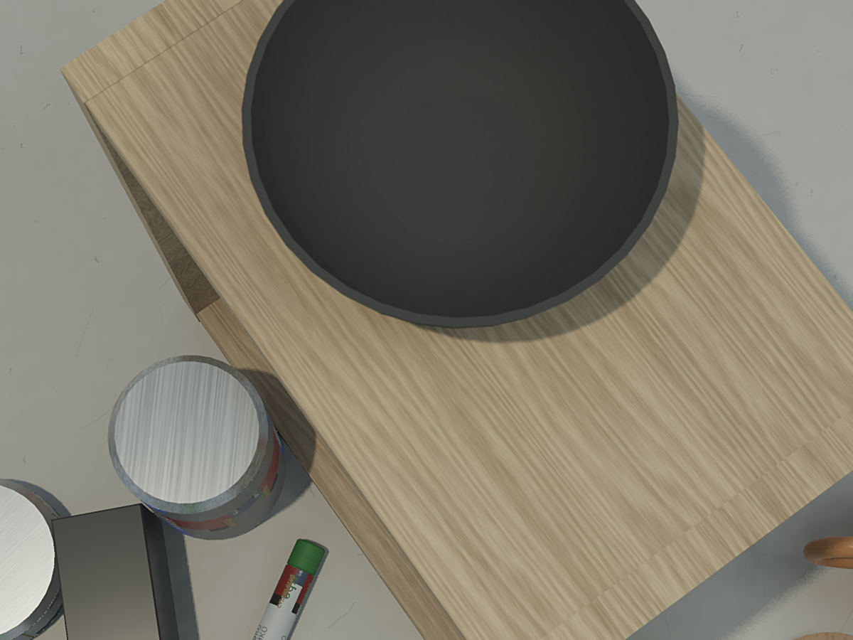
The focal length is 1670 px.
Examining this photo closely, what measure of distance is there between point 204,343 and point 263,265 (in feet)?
1.060

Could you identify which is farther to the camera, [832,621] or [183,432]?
[832,621]

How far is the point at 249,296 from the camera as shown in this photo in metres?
0.571

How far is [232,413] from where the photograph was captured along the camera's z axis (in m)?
0.768

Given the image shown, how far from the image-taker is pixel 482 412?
0.562 metres

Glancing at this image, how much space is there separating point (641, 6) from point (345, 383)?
1.469 feet

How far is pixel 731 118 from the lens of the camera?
92.2 centimetres

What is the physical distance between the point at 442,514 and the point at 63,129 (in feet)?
1.483

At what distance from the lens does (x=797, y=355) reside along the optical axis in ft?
1.859

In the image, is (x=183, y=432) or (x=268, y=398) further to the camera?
(x=268, y=398)

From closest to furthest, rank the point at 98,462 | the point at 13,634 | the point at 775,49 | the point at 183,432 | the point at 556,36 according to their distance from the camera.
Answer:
the point at 556,36
the point at 183,432
the point at 13,634
the point at 98,462
the point at 775,49

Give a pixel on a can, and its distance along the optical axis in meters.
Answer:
(197, 446), 0.765 meters

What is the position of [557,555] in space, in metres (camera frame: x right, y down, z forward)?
(0.043, 0.077, 0.550)

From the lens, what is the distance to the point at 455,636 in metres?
0.836

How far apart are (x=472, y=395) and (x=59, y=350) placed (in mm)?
388

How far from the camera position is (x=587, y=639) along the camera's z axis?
543 mm

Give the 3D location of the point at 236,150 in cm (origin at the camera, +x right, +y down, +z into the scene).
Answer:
(-6.6, -5.9, 58.4)

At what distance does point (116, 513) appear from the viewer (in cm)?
80.1
